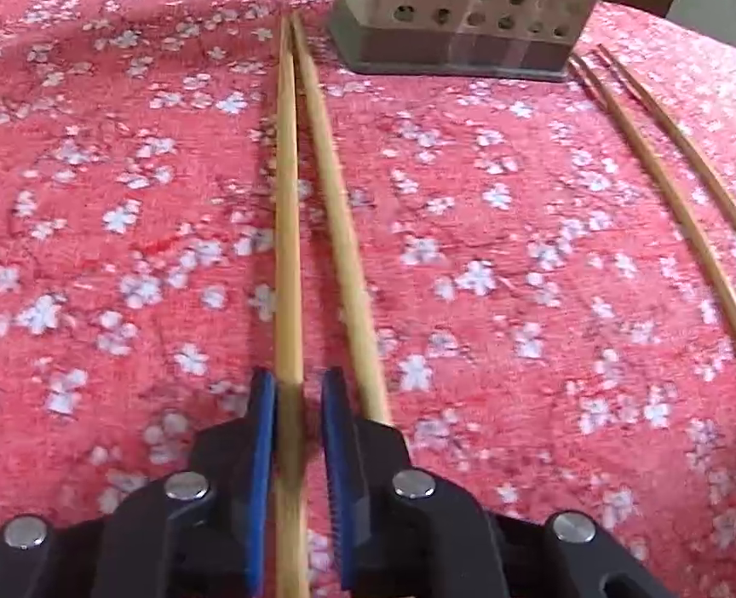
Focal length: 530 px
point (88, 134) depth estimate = 6.6in
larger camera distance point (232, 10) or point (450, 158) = point (232, 10)
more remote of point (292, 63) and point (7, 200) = point (292, 63)
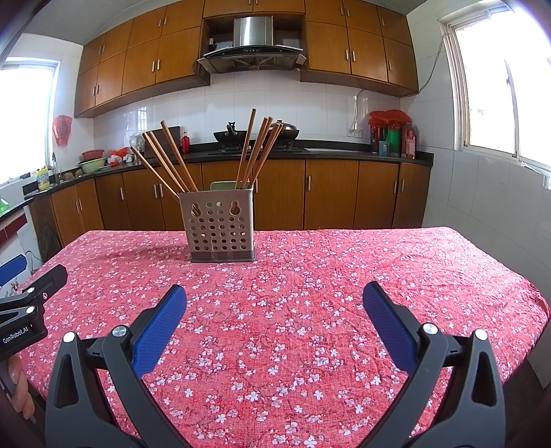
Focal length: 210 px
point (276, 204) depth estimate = 63.9in
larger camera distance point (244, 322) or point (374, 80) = point (374, 80)
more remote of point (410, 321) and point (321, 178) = point (321, 178)
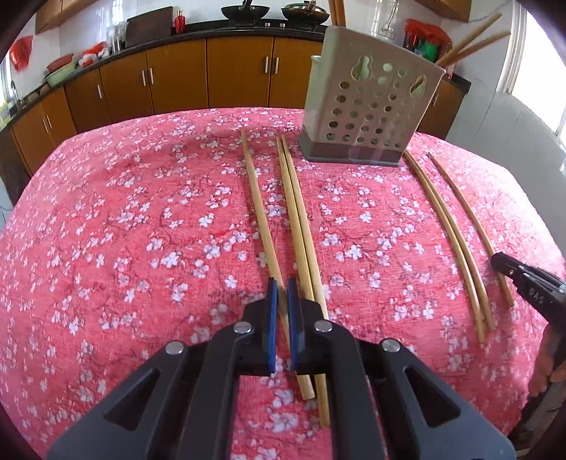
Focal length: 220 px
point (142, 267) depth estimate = 5.2in
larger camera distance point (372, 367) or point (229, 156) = point (229, 156)
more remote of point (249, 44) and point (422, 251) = point (249, 44)
